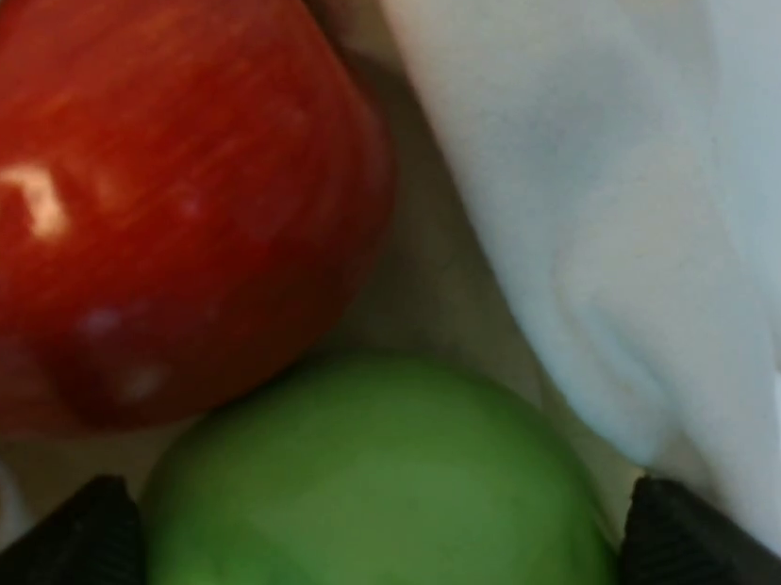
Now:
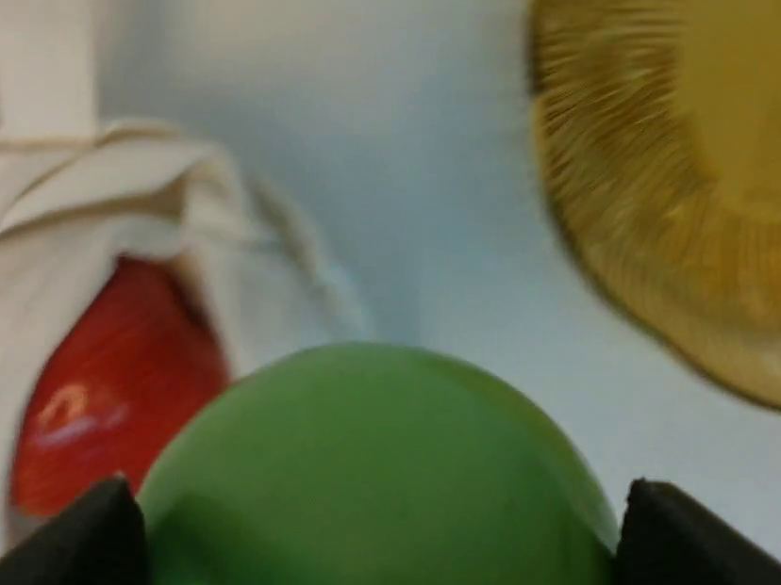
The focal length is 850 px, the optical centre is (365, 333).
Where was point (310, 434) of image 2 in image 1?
moved
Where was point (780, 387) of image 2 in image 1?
out of view
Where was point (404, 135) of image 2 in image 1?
out of view
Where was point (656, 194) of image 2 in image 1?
out of view
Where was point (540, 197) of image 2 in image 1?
out of view
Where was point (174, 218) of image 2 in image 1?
out of view
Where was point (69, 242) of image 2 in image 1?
out of view
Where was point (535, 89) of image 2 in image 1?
out of view
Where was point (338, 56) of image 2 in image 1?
out of view
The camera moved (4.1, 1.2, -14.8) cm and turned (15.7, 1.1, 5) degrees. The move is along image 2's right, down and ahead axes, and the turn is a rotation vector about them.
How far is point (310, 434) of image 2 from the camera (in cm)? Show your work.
Match in image 1: it moved, so can't triangulate
Depth by eye ≈ 10.9 cm
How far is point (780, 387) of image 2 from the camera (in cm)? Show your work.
Match in image 1: out of view, so can't triangulate
Depth by eye ≈ 30.9 cm
